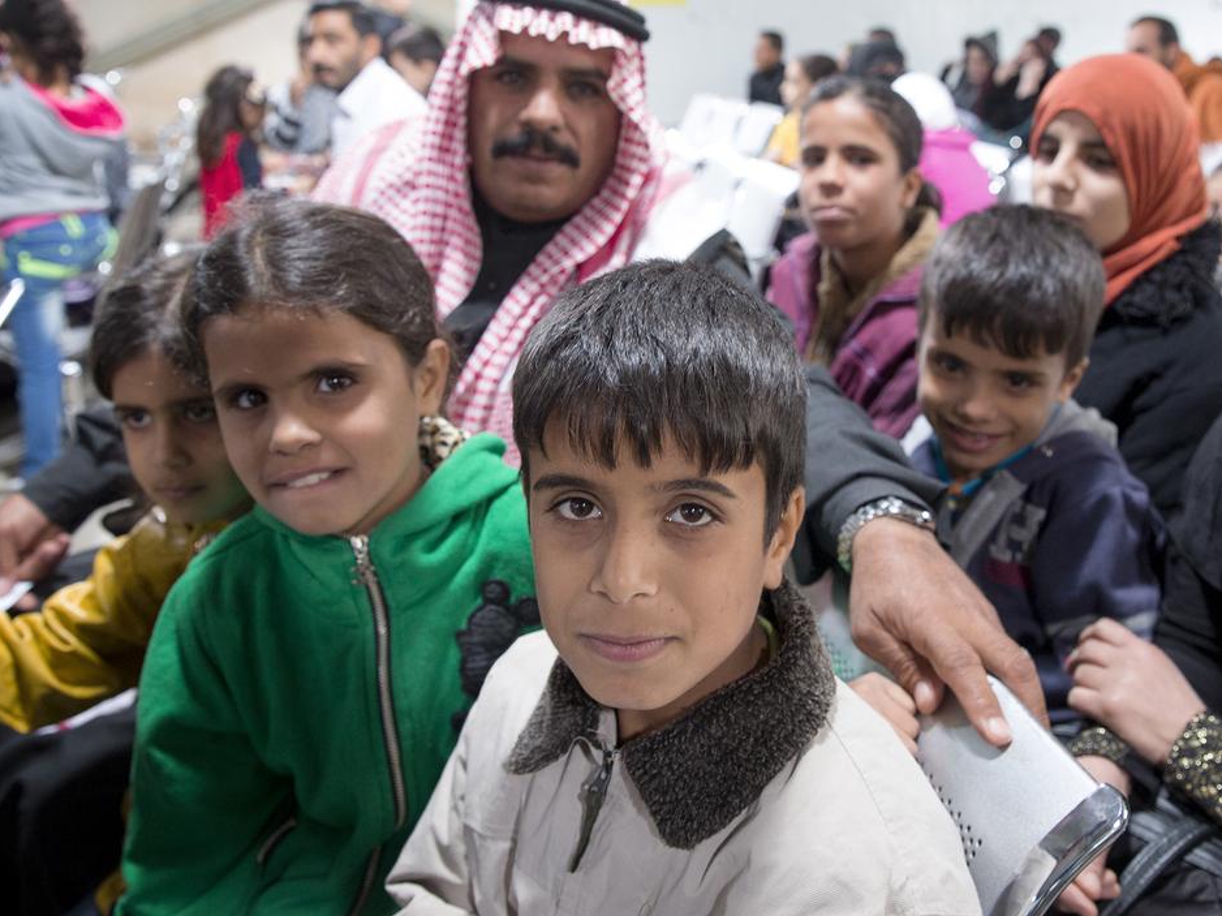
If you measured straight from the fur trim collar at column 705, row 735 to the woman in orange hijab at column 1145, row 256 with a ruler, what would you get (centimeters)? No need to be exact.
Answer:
100 centimeters
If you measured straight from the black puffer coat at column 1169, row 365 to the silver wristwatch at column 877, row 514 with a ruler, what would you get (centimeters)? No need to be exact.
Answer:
55 centimeters
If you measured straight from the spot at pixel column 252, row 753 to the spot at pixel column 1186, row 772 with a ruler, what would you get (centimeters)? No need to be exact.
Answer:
71 centimeters
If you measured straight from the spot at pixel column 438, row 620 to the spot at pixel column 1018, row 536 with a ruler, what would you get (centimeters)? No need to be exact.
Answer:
50 centimeters
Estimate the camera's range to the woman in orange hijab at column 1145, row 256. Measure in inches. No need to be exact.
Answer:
66 inches
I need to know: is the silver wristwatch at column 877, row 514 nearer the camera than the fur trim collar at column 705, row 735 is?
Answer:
no
